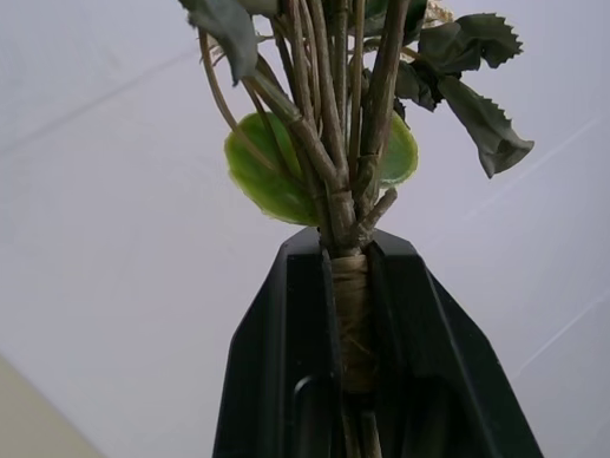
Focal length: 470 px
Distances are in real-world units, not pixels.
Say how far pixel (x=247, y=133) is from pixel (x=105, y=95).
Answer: The straight-line distance between pixel (x=247, y=133) and pixel (x=105, y=95) is 394 millimetres.
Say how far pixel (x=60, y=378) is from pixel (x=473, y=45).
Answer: The straight-line distance between pixel (x=60, y=378) and pixel (x=473, y=45) is 539 millimetres.
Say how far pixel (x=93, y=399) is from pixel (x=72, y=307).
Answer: The straight-line distance between pixel (x=93, y=399) and pixel (x=72, y=307) is 118 millimetres.
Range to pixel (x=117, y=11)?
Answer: Along the camera's viewing axis, pixel (x=117, y=11) is 412 millimetres out.
